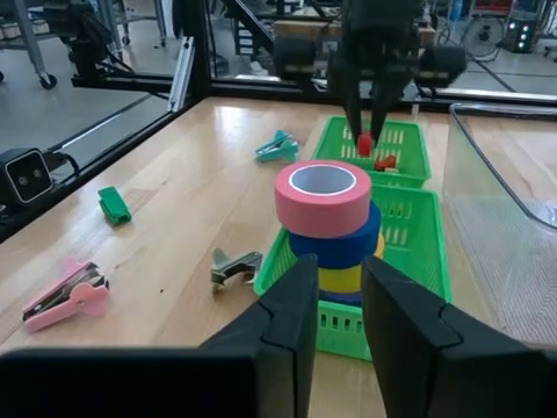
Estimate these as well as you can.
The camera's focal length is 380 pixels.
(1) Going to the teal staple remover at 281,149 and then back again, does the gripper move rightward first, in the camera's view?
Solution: no
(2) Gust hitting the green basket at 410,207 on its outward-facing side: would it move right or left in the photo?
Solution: left
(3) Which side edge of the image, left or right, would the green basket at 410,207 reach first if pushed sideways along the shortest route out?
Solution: right
